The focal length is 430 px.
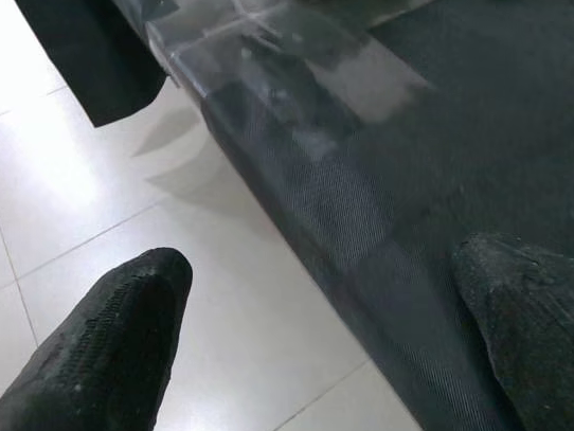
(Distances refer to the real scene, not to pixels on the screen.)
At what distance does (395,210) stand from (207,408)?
70.4 centimetres

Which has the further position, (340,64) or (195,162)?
(195,162)

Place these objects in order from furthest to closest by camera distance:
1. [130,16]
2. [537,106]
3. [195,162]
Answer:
[195,162] → [130,16] → [537,106]

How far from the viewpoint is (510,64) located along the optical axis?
5.55 inches

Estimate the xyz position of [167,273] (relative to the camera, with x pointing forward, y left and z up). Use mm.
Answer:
(90, 24, -12)

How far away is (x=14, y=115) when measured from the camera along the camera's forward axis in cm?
111.5

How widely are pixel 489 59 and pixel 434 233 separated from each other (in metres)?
0.07

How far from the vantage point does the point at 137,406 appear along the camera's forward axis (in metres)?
0.07

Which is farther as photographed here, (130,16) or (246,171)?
(130,16)

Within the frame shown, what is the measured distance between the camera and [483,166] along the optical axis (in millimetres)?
120

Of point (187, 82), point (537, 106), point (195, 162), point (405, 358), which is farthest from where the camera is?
point (195, 162)

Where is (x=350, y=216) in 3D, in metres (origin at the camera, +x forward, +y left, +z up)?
(0.119, -0.018, 0.000)

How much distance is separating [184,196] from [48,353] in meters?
0.90

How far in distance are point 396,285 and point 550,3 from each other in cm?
12.8

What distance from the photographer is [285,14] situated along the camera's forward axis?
0.18 m

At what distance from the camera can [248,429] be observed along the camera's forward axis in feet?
2.31

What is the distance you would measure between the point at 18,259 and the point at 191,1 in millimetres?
883

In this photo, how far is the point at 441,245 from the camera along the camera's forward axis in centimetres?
10.9

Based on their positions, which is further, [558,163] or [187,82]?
[187,82]

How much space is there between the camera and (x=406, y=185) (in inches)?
4.74

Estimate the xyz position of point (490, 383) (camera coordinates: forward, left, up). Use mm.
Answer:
(89, -43, -35)

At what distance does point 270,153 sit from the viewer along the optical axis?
0.457 feet

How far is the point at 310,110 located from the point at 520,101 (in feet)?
0.22
